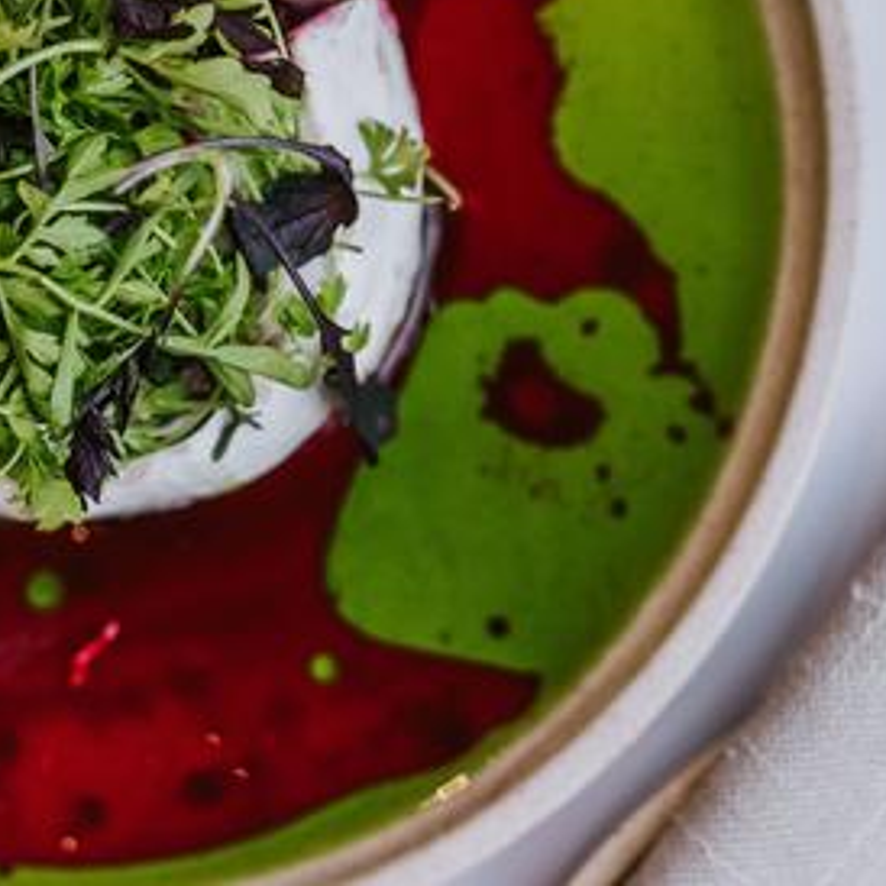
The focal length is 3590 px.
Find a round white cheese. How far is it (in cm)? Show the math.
Location: (357, 260)
Endpoints: (21, 512), (415, 98)
Span in pixels = √((415 - 21)² + (512 - 98)²) = 572 px
Real span ≈ 9.5 cm
Depth = focal length · real span / span in pixels = 3590 · 9.5 / 572 = 59.6 cm
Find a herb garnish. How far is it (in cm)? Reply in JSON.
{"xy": [50, 150], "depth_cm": 53.3}
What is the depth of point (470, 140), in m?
0.608
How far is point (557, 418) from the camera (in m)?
0.608
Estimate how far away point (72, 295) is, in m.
0.530
